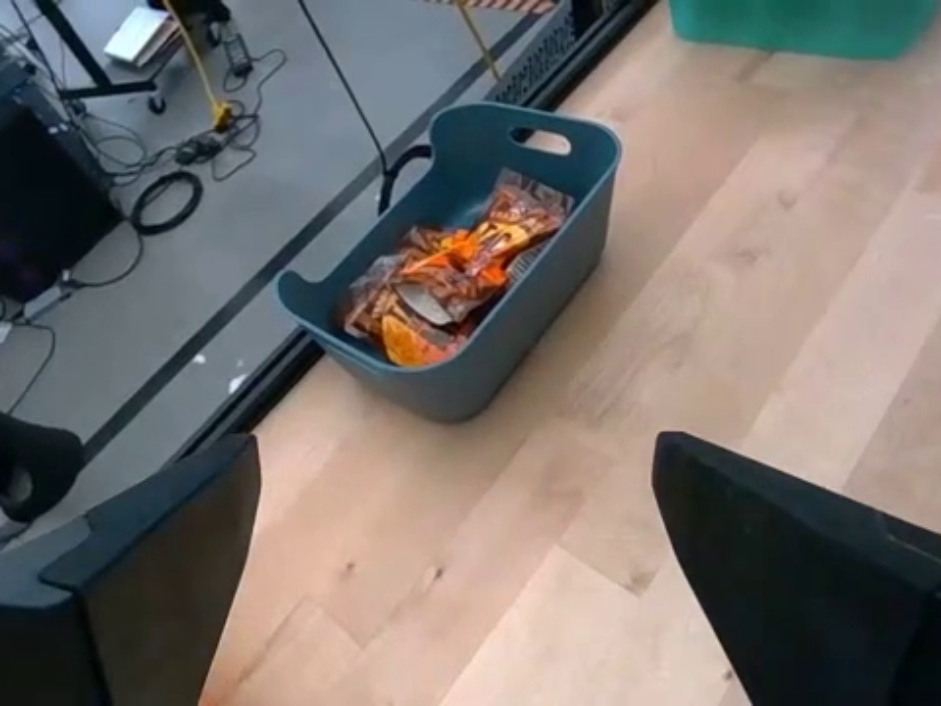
Robot, how far forward along the approach axis is the slate-blue bin located at <545, 255> from your fingertips (cm)?

around 24.2 centimeters

My fingers vs the slate-blue bin located at <545, 255>: how far apart, left to right (cm)?

7.2 centimeters to the right

